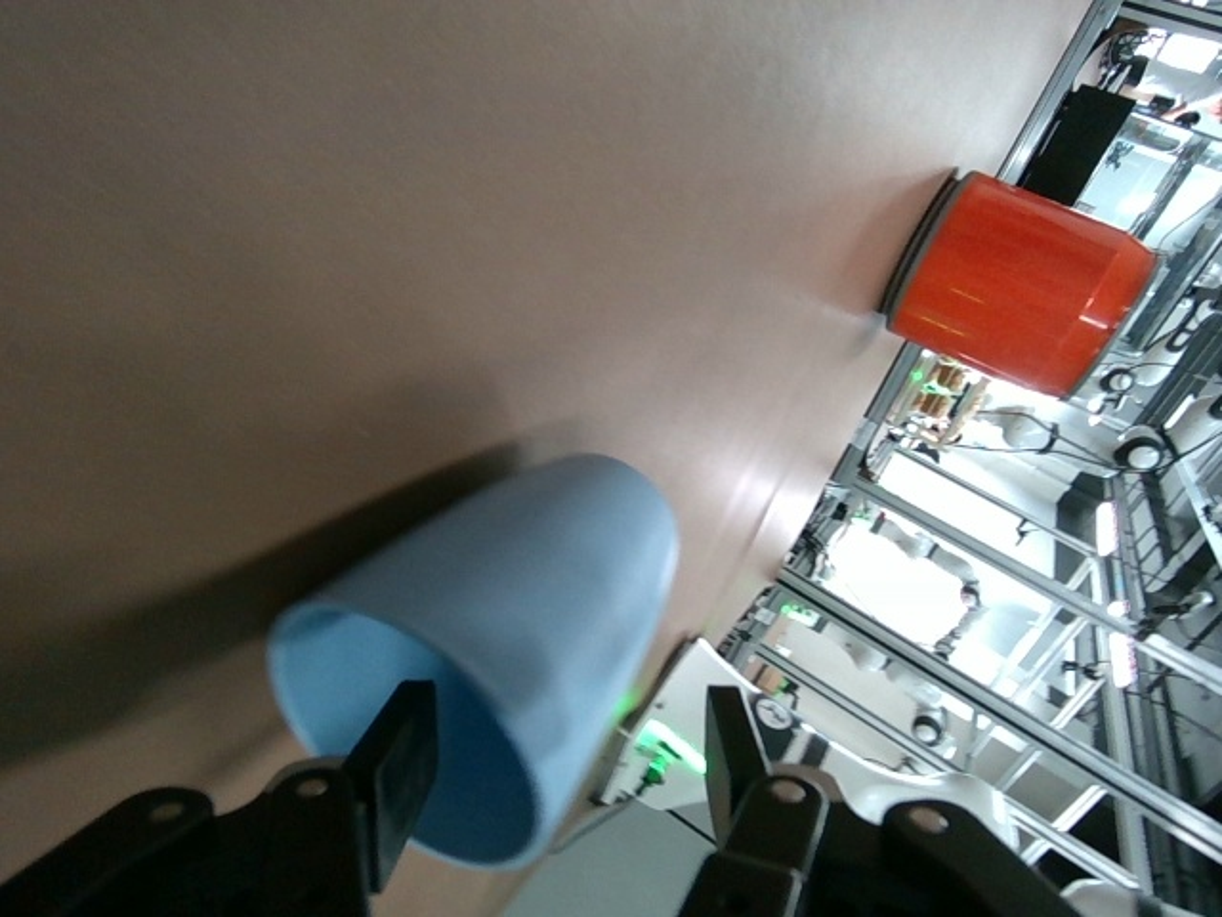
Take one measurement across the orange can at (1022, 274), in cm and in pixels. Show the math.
Real size ≈ 17.1 cm
Edge pixels: (981, 369), (1054, 203)
Size in pixels = √((1054 − 981)² + (369 − 203)²) = 181 px
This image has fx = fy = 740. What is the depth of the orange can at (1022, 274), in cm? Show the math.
Depth = focal length × real size / size in pixels = 740 × 17.1 / 181 = 69.9 cm
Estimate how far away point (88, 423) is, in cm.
10.8
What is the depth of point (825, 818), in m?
0.110
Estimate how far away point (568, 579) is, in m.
0.175
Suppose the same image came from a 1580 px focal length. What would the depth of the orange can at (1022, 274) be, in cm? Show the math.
Depth = focal length × real size / size in pixels = 1580 × 17.1 / 181 = 149.3 cm
